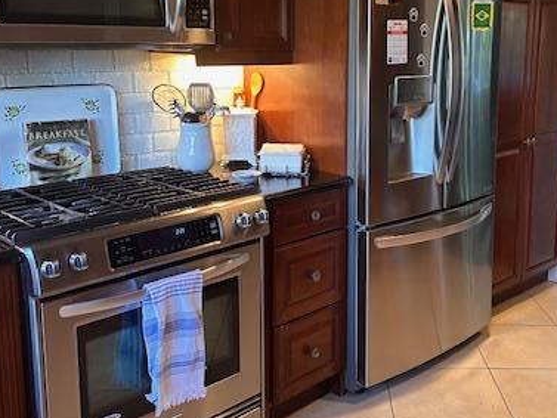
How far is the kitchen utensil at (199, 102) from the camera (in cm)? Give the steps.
Opposite edges: (202, 82), (202, 117)
Actual size ≈ 13.2 cm
Size in pixels = 117 − 82 = 35 px
Focal length ≈ 660 px
Distance from the camera = focal length × actual size ÷ size in pixels = 660 × 13.2 ÷ 35 = 248.9 cm
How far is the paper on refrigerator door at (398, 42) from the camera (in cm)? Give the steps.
Opposite edges: (397, 19), (397, 65)
Actual size ≈ 16.8 cm
Size in pixels = 65 − 19 = 46 px
Distance from the camera = focal length × actual size ÷ size in pixels = 660 × 16.8 ÷ 46 = 241.0 cm
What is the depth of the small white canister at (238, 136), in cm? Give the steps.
Opposite edges: (240, 107), (240, 162)
Actual size ≈ 22.3 cm
Size in pixels = 162 − 107 = 55 px
Distance from the camera = focal length × actual size ÷ size in pixels = 660 × 22.3 ÷ 55 = 267.6 cm
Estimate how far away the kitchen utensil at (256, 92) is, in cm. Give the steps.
Opposite edges: (258, 72), (252, 108)
Actual size ≈ 15.4 cm
Size in pixels = √((258 − 252)² + (108 − 72)²) = 36 px
Distance from the camera = focal length × actual size ÷ size in pixels = 660 × 15.4 ÷ 36 = 282.3 cm
